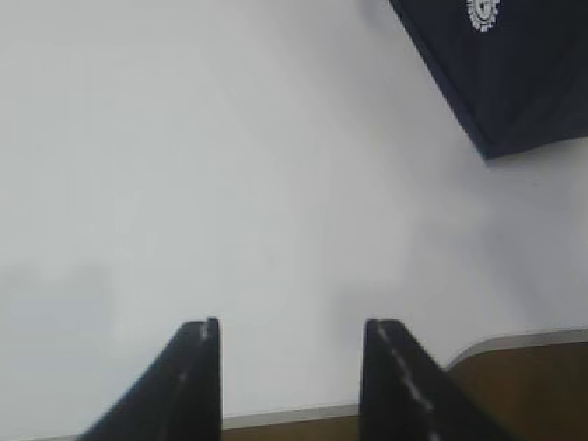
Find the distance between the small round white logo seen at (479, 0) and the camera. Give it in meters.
0.358 meters
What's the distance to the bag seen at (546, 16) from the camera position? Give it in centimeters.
31.9 centimeters
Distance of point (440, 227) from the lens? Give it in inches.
14.7 inches
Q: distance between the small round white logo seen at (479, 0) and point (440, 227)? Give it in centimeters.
12.1 centimeters
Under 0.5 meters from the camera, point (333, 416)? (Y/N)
Y
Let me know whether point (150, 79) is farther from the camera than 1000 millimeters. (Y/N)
N
